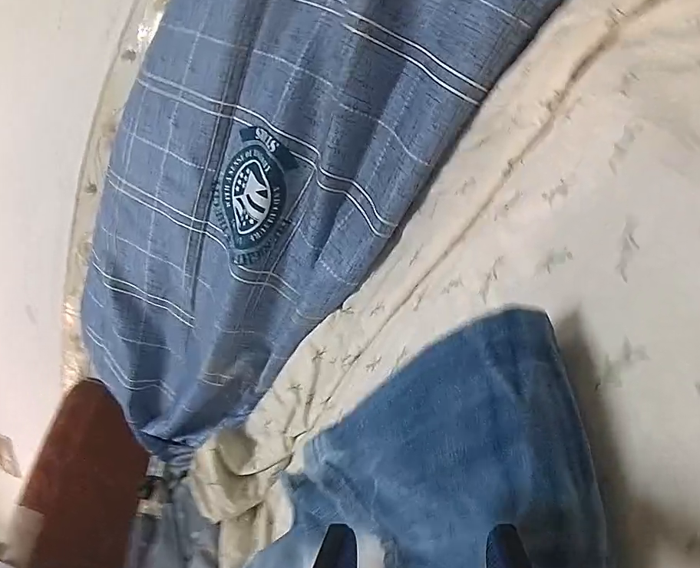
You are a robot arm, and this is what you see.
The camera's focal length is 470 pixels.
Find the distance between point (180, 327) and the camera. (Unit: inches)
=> 27.4 inches
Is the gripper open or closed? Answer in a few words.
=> It is open.
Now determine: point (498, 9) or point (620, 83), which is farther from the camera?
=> Point (498, 9)
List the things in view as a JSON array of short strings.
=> ["blue denim garment", "blue-grey checked fabric with an emblem", "cream patterned bed cover", "reddish-brown object", "pale wall", "dark gripper fingertips"]
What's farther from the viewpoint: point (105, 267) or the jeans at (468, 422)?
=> Point (105, 267)
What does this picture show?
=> A gripper is over a piece of blue denim on a cream patterned bed cover, next to a bundle of blue-grey checked fabric with a dark printed emblem.
